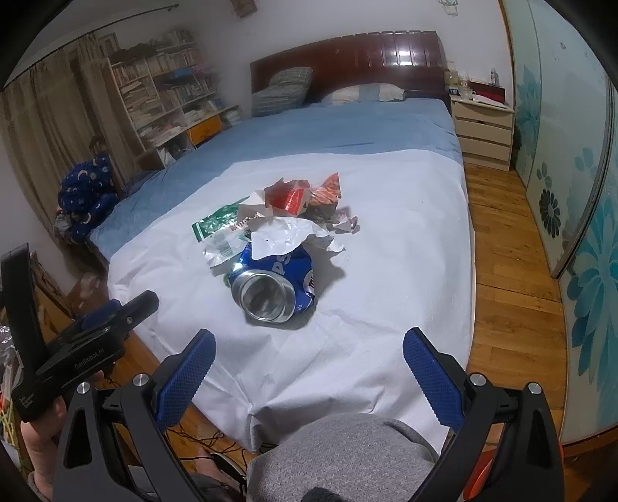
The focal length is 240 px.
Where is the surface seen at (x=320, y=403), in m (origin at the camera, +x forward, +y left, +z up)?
(0.204, -0.010, -0.136)

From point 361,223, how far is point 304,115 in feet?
4.548

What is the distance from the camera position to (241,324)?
0.874ft

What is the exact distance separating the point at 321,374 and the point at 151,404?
0.607ft

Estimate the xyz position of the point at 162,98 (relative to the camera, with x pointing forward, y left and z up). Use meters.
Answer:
(1.847, 1.723, 1.948)

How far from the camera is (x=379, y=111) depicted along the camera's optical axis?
1.117 metres

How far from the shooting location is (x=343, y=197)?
1.525 feet

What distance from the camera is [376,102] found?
1339 millimetres

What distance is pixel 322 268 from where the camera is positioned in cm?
31.9

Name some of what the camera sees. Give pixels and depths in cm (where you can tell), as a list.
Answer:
- red wrapper [294, 195]: 33.9 cm
- sliding glass wardrobe [572, 162]
- nightstand [483, 131]: 121.6 cm

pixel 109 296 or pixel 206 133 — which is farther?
pixel 206 133

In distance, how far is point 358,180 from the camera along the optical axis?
1.674ft

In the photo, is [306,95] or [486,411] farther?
[306,95]

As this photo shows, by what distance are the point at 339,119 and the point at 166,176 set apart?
112.8 cm

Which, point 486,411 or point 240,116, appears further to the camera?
point 240,116

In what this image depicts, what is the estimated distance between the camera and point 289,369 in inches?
8.98

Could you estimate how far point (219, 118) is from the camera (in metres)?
2.315

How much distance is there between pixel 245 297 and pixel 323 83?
2319 mm
